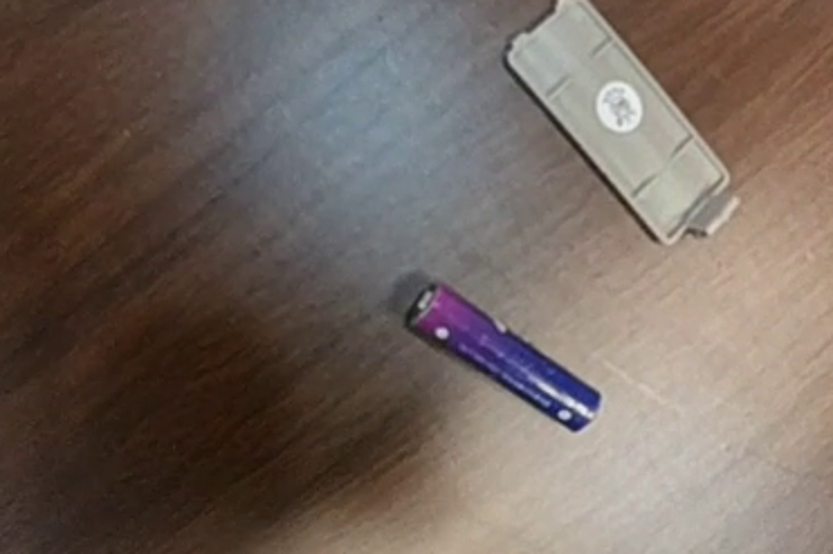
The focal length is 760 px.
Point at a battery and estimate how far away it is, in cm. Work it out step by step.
Location: (443, 317)
Opposite edges: (415, 300), (596, 413)
Span in pixels = sqrt((596 - 415)^2 + (413 - 300)^2) = 213 px
Real span ≈ 4.4 cm
Distance from the camera = focal length * real span / span in pixels = 760 * 4.4 / 213 = 15.7 cm
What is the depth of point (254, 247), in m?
0.14
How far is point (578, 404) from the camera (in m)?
0.15
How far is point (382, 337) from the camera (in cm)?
15.0
